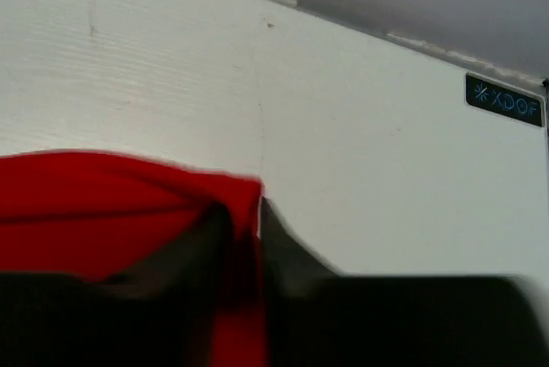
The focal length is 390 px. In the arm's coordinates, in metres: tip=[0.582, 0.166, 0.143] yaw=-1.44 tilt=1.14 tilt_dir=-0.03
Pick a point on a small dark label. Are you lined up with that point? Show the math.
Small dark label: pixel (504, 100)
Going straight down, the gripper lands at: (187, 228)
Error right in the image ≈ 0.321 m
Error up in the image ≈ 0.140 m
Image right, in the arm's axes = (cos(yaw), sin(yaw)) = (cos(-1.44), sin(-1.44)) = (0.130, -0.991)
Image up, in the arm's axes = (-sin(yaw), cos(yaw)) = (0.991, 0.130)
Move = error right · image right + error up · image up = 0.321 · (0.130, -0.991) + 0.140 · (0.991, 0.130) = (0.180, -0.300) m
New position = tip + move = (0.582, 0.166) + (0.180, -0.300) = (0.762, -0.134) m
Length of the move = √(0.180² + (-0.300)²) = 0.350 m
Lined up (within 0.02 m)? 0.350 ≥ 0.02, so no
